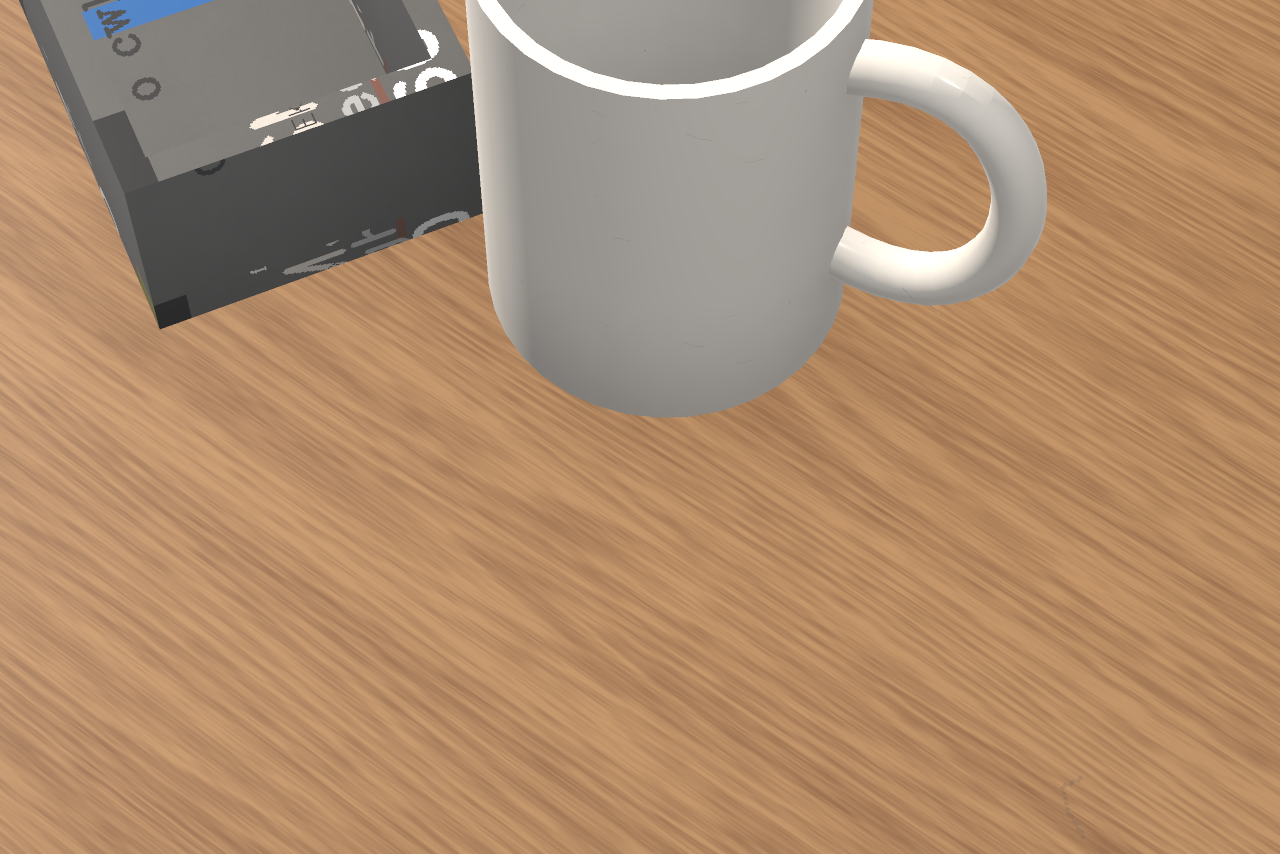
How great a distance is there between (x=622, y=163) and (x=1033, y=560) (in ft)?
0.378

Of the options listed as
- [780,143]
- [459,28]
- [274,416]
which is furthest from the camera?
[459,28]

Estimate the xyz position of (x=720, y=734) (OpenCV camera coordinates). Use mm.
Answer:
(14, 55, 524)

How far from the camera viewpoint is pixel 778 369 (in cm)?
55.7

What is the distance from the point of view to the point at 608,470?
1.812ft

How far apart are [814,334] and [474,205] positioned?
7.4 cm

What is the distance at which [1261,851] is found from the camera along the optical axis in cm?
51.2

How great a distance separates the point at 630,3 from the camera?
0.557 meters

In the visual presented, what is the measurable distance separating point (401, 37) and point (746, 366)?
94mm

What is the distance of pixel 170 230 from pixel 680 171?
0.358 feet

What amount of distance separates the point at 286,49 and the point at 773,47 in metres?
0.108

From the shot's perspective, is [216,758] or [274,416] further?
[274,416]

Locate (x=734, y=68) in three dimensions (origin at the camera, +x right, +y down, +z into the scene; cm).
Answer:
(1.8, -7.0, 57.0)

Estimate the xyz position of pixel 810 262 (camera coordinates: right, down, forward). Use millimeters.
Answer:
(31, -30, 534)

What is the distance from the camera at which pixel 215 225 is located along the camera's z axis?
1.803 feet

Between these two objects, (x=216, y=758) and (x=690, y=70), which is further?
(x=690, y=70)

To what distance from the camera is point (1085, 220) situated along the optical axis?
1.910 feet

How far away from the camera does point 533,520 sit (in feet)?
1.793

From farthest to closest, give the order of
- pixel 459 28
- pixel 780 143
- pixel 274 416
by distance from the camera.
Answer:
pixel 459 28 > pixel 274 416 > pixel 780 143

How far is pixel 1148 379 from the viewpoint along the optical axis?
56.3 cm

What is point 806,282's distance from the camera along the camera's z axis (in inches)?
21.19

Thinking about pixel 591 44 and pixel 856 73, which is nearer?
pixel 856 73

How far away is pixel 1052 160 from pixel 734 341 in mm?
91
